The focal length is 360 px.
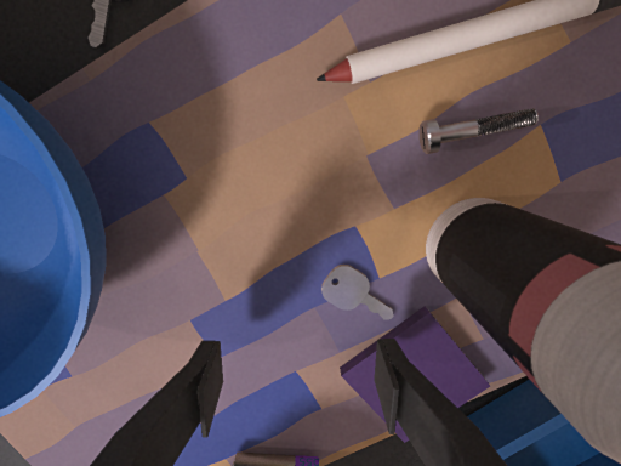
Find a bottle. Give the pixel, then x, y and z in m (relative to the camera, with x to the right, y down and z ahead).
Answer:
(541,305), at (0.064, 0.020, 0.100)

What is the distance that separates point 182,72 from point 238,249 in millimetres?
88

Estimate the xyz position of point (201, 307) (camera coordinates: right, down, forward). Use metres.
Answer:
(-0.059, 0.041, 0.198)

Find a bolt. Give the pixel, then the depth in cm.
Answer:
(472, 128), 16.4 cm

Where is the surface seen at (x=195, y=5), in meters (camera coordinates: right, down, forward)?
(-0.050, -0.100, 0.160)

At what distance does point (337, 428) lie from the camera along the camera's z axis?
0.722 feet

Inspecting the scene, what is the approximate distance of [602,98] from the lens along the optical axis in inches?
6.77

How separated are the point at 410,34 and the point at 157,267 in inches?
6.60

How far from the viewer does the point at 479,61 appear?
6.57 inches

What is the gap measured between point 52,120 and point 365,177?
5.95 inches

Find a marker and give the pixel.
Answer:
[462, 38]

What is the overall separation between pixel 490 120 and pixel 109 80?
174mm

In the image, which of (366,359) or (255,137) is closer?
(255,137)

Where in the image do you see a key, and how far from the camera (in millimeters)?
[352,291], 193 millimeters

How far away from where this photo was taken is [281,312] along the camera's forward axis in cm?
19.9

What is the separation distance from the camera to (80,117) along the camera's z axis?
0.562 feet

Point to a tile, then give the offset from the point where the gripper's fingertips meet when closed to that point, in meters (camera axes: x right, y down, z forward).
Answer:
(427, 356), offset (0.069, 0.005, 0.021)

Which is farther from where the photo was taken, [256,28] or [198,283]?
[198,283]

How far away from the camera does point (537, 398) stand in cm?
20.0

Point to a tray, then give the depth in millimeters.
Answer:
(530, 422), 192 millimeters

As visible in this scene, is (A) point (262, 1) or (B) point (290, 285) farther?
(B) point (290, 285)

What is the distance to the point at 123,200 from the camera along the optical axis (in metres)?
0.182

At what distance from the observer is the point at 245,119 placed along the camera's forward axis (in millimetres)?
172
